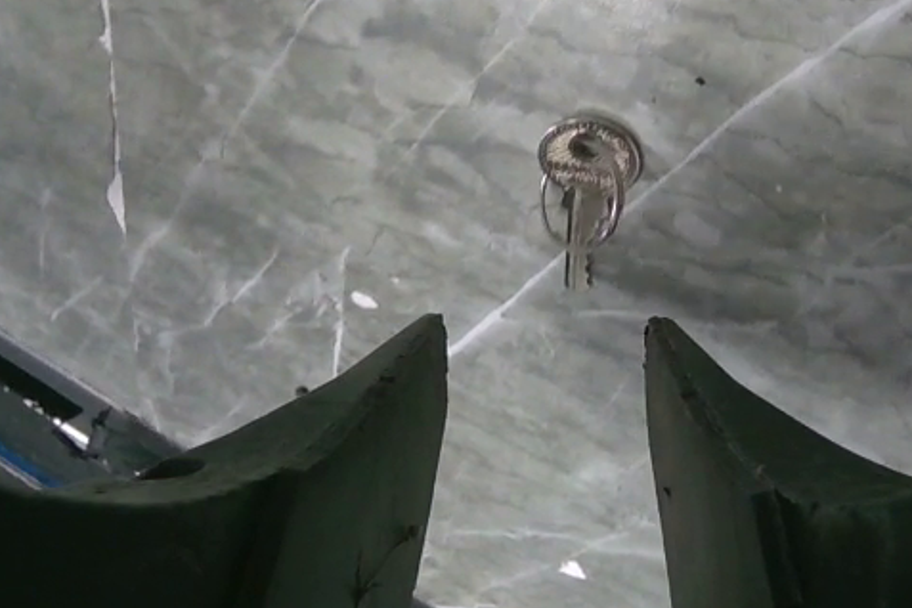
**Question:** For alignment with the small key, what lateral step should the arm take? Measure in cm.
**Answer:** right 0.8

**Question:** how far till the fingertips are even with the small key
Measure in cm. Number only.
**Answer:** 2.6

